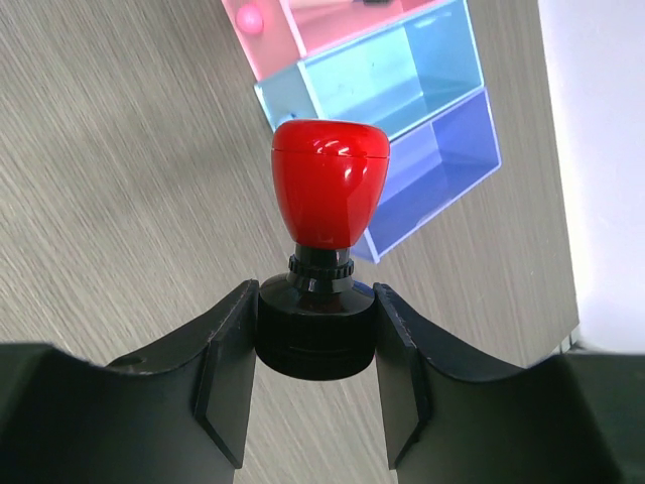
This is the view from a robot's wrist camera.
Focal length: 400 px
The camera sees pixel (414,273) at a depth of 42.4 cm.
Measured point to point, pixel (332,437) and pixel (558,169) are 45.6 cm apart.
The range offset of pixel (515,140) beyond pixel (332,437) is 8.2 cm.
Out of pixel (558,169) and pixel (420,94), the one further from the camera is pixel (558,169).
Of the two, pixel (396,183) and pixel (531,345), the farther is pixel (531,345).
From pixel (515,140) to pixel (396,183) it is 19.9 cm.
